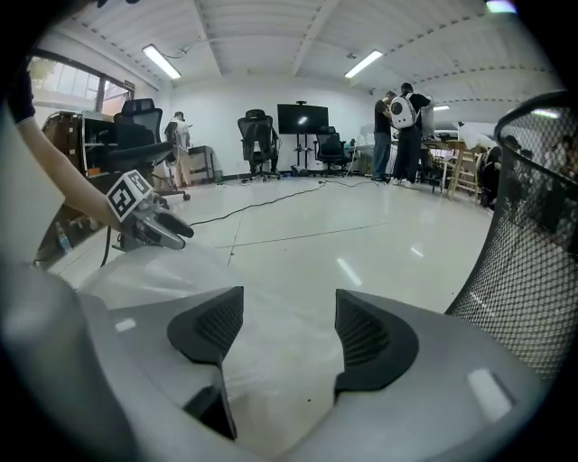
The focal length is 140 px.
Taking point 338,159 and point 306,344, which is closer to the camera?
point 306,344

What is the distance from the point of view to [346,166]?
3.41m

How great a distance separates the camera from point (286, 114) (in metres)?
2.62

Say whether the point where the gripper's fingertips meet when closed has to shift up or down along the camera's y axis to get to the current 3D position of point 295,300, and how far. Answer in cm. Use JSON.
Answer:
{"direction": "down", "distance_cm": 8.2}

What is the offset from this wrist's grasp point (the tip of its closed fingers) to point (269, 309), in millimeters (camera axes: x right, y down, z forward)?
(-24, 91, 104)

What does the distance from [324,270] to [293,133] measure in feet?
11.15

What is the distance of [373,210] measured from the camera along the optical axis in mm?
649

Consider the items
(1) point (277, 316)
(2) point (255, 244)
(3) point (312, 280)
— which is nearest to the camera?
(1) point (277, 316)

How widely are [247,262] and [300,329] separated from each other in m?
0.21

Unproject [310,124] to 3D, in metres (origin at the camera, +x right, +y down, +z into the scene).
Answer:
(0.535, -2.412, 2.771)

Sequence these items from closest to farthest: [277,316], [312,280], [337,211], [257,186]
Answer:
[277,316] < [312,280] < [337,211] < [257,186]

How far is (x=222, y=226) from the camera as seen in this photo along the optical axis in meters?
0.55

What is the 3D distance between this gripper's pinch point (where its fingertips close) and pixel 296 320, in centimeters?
13.1

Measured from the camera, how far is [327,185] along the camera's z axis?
4.941ft

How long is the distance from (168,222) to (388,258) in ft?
1.81

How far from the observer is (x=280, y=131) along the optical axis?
2.78 metres

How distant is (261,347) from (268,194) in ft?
3.54

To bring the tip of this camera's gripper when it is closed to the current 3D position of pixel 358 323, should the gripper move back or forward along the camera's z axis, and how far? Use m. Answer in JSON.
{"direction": "back", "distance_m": 0.047}

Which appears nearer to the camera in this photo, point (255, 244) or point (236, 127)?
point (255, 244)

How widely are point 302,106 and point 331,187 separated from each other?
2.67 metres

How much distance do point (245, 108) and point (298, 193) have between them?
10.805ft

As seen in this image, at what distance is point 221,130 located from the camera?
9.136 feet

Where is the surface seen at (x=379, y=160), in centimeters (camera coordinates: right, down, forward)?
(171.1, -122.0, 210.8)

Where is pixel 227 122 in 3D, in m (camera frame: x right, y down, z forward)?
(-1.495, -2.563, 2.731)

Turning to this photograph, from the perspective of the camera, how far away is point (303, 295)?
0.23 metres

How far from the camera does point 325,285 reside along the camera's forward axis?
0.25m
